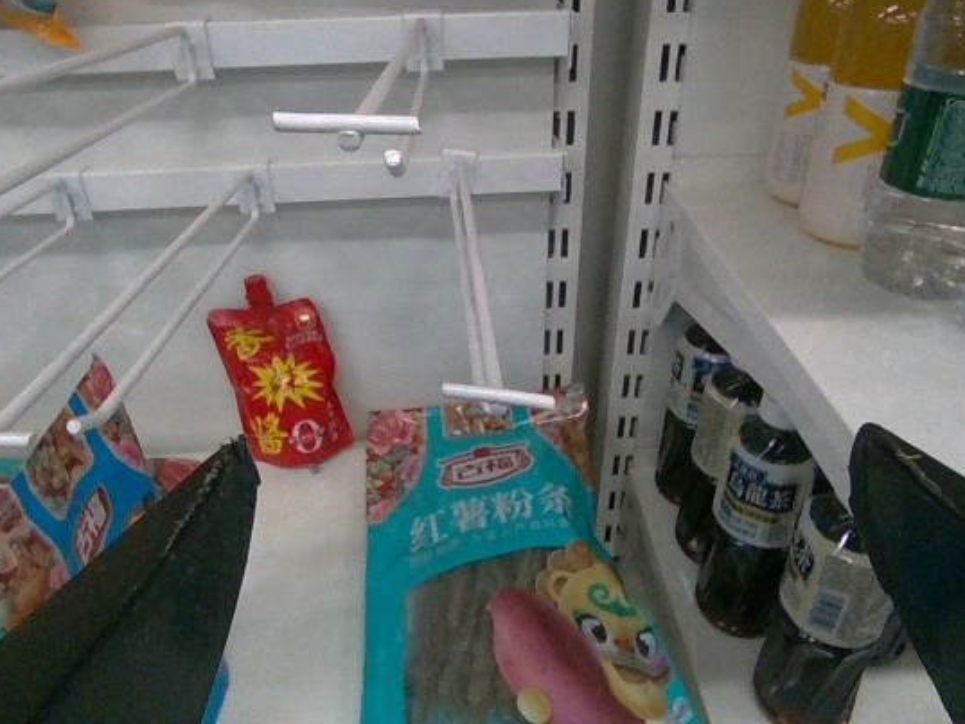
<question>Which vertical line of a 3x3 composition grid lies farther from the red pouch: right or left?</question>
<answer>right</answer>
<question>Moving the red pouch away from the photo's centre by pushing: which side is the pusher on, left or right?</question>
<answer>right</answer>
